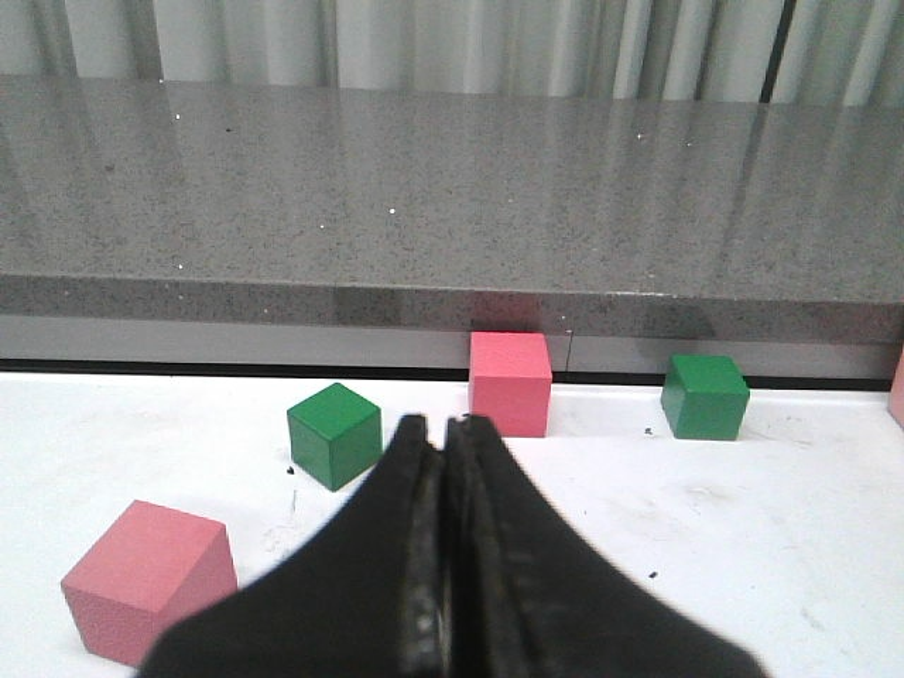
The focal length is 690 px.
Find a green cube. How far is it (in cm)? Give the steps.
Location: (334, 427)
Endpoints: (296, 461), (374, 406)
Apparent size = sqrt((374 - 296)^2 + (461 - 406)^2) = 95 px
Real size ≈ 7.0 cm
Distance = focal length * real size / apparent size = 690 * 7.0 / 95 = 50.8 cm
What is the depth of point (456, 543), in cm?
10.2
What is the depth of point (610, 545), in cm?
45.6
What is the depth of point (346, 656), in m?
0.055
